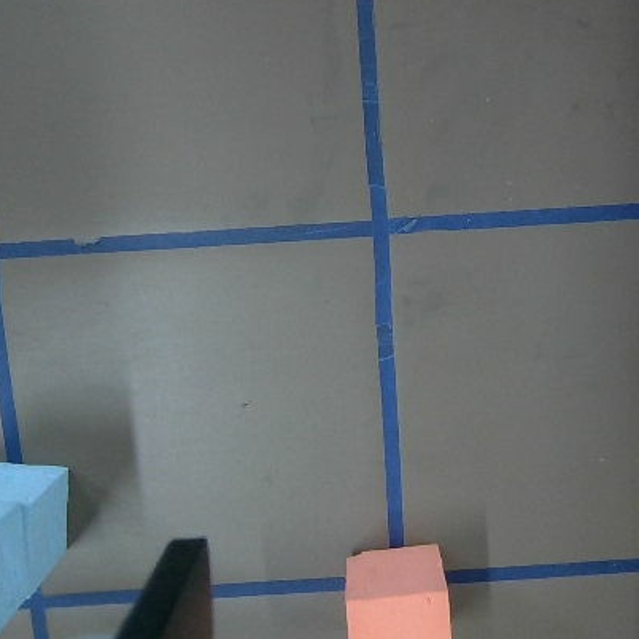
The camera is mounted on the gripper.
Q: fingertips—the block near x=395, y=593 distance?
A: 12.3 inches away.
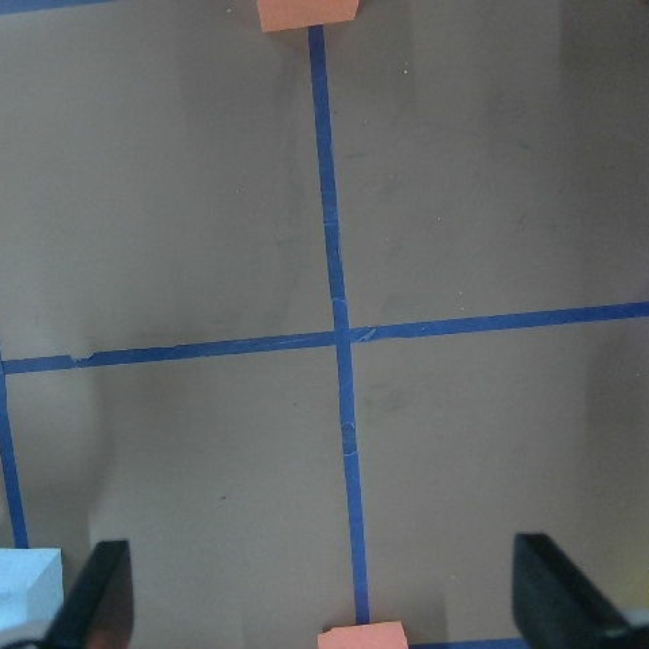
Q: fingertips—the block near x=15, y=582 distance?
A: 13.4 inches away.
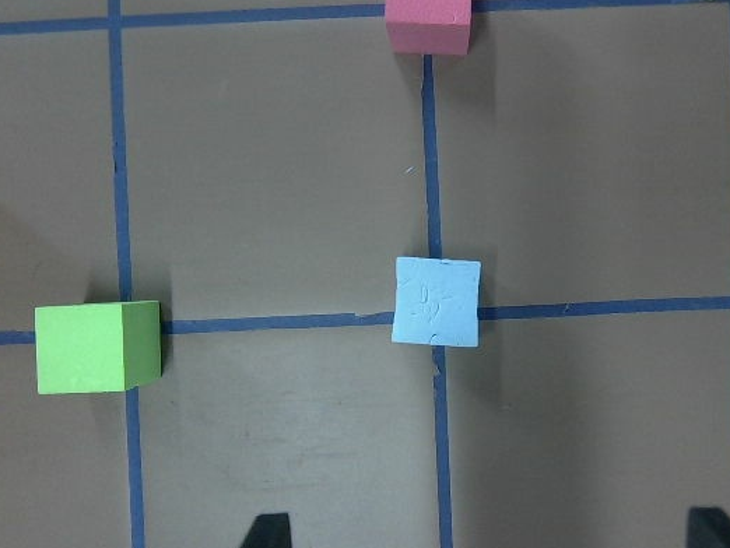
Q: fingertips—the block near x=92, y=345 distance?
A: 14.5 inches away.
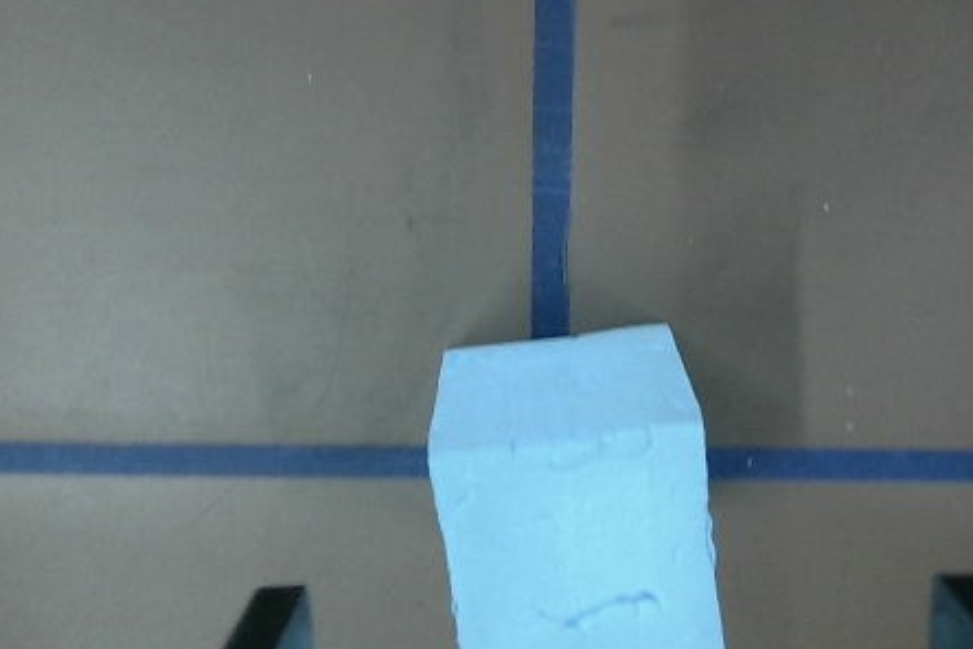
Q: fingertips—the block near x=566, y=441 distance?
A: 2.3 inches away.
